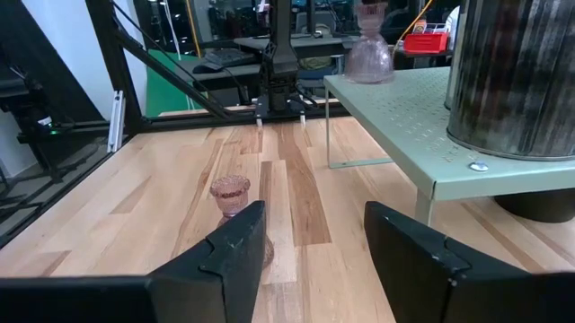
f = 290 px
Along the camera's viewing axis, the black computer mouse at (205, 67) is 113.5 cm out.
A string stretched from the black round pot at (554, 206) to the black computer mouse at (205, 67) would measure 111.2 cm.
